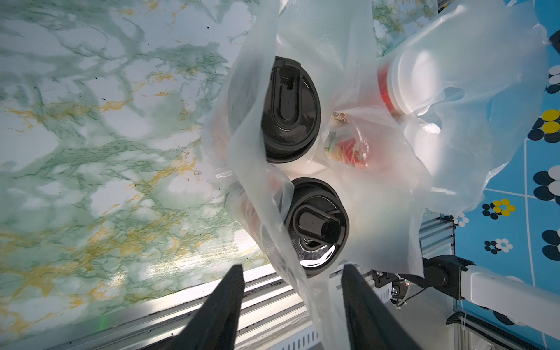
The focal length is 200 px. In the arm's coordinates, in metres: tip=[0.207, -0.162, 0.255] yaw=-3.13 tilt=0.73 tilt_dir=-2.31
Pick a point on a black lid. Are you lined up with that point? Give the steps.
Black lid: at (290, 123)
Going straight down, the gripper lands at: (207, 206)
Offset right in the image ≈ 0.041 m
Offset up in the image ≈ 0.089 m
Image right, in the arm's axes = (cos(yaw), sin(yaw)) = (cos(-3.13), sin(-3.13)) = (-1.000, -0.012)
Image up, in the arm's axes = (-sin(yaw), cos(yaw)) = (0.012, -1.000)
Move = offset right × image right + offset up × image up = 0.041 × (-1.000, -0.012) + 0.089 × (0.012, -1.000) = (-0.040, -0.089) m
Target = tip + move = (0.207, -0.162) + (-0.040, -0.089) = (0.167, -0.251) m
Length of the move = √((-0.040)² + (-0.089)²) = 0.098 m
Lined up (within 0.02 m)? 0.098 ≥ 0.02, so no
